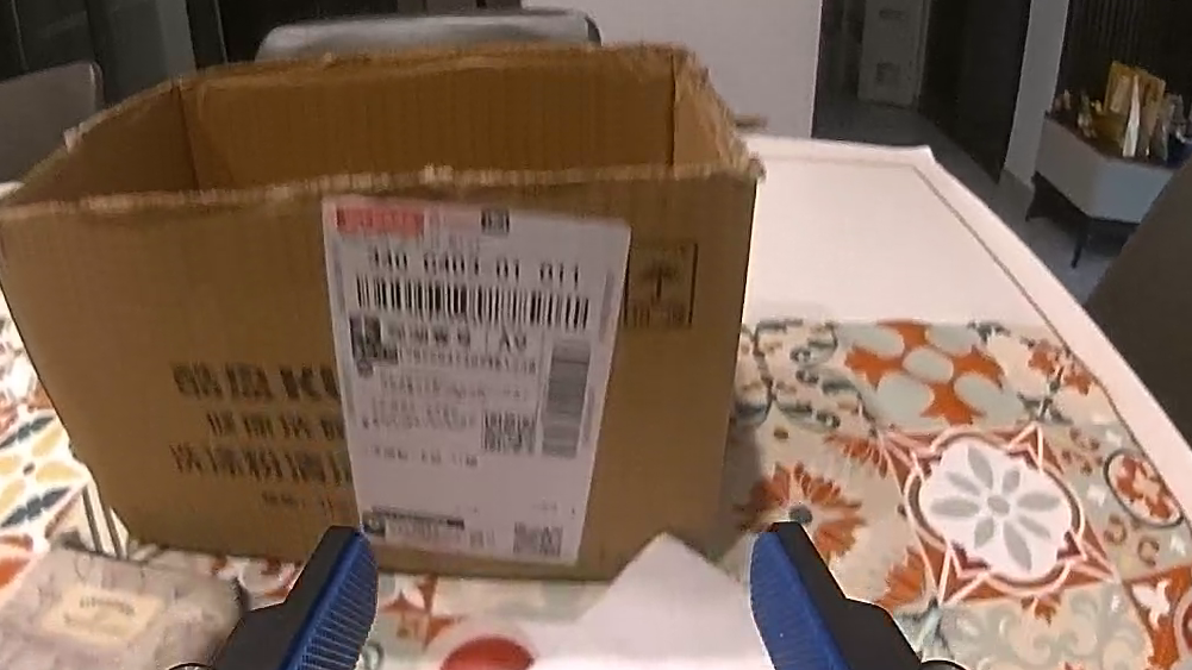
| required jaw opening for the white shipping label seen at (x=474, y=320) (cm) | 7.2 |
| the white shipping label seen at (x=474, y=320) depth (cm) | 18.2 |
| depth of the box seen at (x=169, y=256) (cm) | 17.4 |
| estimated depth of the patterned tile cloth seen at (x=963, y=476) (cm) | 27.9 |
